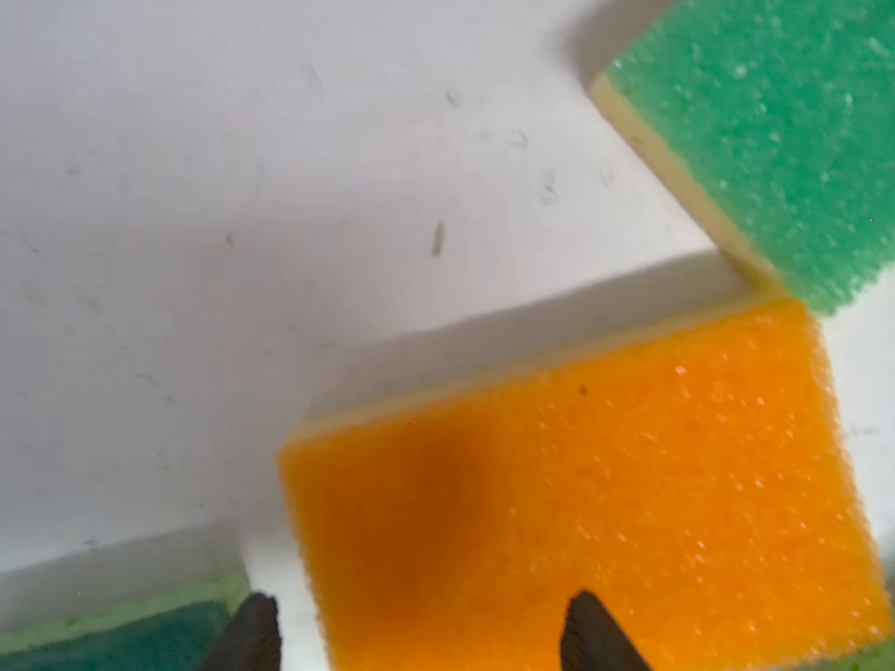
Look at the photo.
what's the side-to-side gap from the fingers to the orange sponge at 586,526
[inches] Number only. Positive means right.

+1.5

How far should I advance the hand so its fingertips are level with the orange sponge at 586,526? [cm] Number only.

2.7

